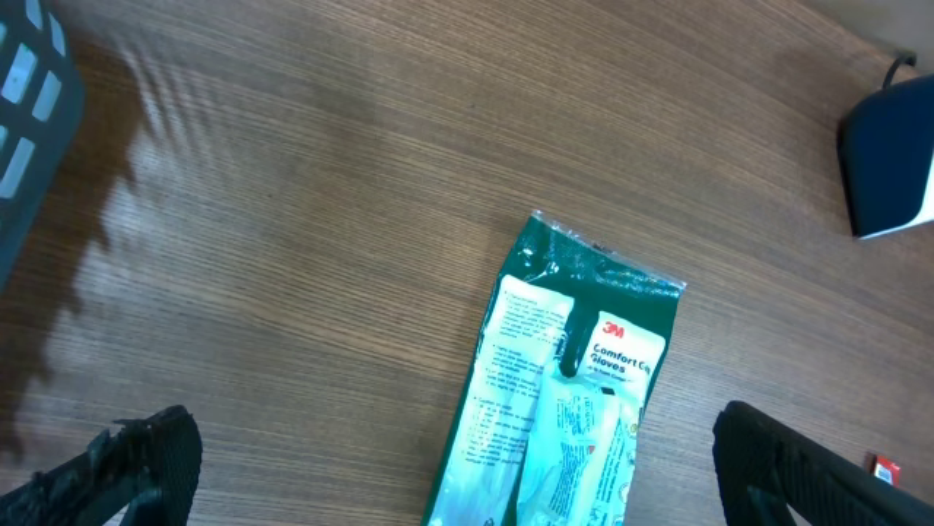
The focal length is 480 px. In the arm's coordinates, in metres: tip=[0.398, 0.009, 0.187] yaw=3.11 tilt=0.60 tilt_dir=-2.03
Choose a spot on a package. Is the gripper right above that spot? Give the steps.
Package: pixel (578, 468)
Spot straight below the gripper: (376, 344)
Offset right in the image ≈ 0.112 m
Offset up in the image ≈ -0.068 m
Image right, in the arm's axes = (cos(yaw), sin(yaw)) = (cos(3.11), sin(3.11)) = (-1.000, 0.032)
Image up, in the arm's axes = (-sin(yaw), cos(yaw)) = (-0.032, -1.000)
Move = offset right × image right + offset up × image up = 0.112 × (-1.000, 0.032) + (-0.068) × (-0.032, -1.000) = (-0.110, 0.072) m
Target = tip + move = (0.398, 0.009) + (-0.110, 0.072) = (0.288, 0.081) m
Length of the move = √((-0.110)² + 0.072²) = 0.131 m
Lined up (within 0.02 m)? 0.131 ≥ 0.02, so no
